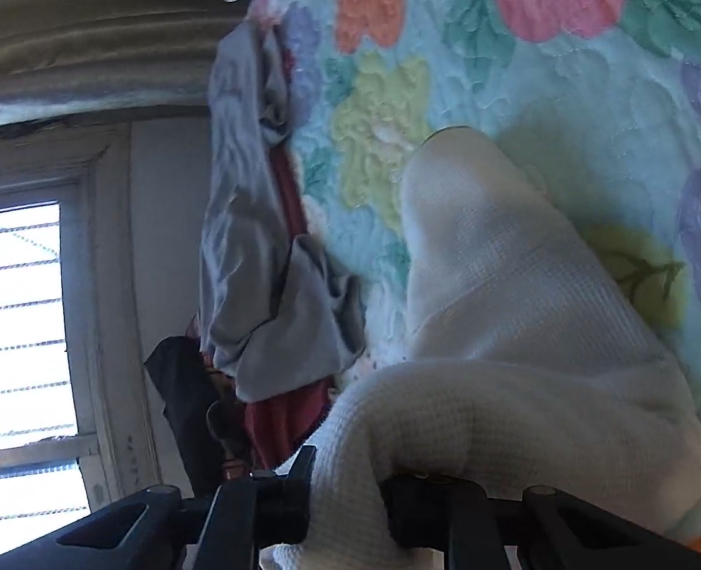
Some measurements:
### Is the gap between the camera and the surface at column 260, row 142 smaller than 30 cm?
No.

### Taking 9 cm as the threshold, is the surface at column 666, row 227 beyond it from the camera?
Yes.

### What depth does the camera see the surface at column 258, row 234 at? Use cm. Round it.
Its depth is about 52 cm.

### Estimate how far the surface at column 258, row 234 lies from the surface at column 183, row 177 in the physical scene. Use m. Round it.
0.76 m

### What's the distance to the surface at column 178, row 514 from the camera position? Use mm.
Looks like 77 mm.

